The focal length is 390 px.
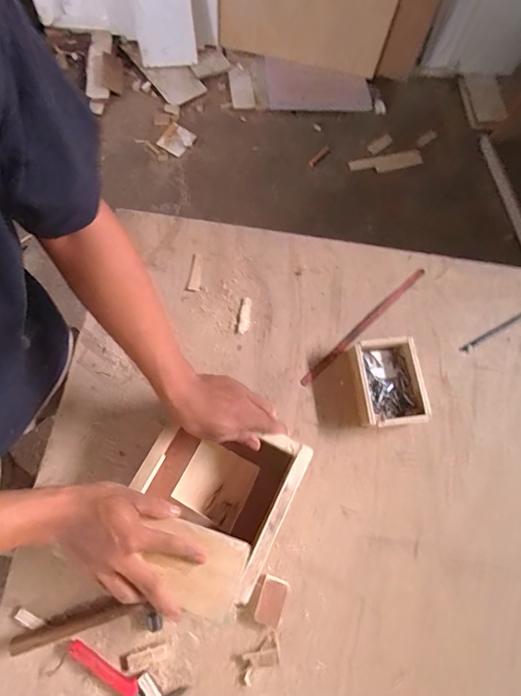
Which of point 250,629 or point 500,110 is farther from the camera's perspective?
point 500,110

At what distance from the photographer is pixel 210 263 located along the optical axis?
0.682m

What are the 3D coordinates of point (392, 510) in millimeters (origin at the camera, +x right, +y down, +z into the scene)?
(192, 234, 605)

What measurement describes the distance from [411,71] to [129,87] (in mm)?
1358

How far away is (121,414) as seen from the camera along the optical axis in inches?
24.03

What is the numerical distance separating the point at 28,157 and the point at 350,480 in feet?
1.841

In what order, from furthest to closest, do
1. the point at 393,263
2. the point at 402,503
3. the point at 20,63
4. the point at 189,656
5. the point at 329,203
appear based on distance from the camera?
the point at 329,203 → the point at 393,263 → the point at 402,503 → the point at 189,656 → the point at 20,63

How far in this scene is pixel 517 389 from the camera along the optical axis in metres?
0.665

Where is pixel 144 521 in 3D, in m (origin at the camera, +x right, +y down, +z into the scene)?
(-0.138, 0.203, 0.480)

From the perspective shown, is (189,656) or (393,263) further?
(393,263)

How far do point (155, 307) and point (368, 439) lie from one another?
0.379m

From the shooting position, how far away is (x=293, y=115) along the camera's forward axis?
1696 mm

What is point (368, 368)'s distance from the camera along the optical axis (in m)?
0.630

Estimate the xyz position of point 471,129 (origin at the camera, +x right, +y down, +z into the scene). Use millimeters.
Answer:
(939, -978, 1715)

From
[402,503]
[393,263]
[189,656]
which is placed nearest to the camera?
[189,656]

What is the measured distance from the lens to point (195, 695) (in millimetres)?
532

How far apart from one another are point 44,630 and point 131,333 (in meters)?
0.403

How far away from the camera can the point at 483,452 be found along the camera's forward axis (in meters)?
0.642

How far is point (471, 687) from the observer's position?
1.863 feet

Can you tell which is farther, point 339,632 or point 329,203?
point 329,203

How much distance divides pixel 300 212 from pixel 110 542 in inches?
60.51

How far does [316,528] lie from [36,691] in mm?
402

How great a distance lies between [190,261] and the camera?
26.68 inches
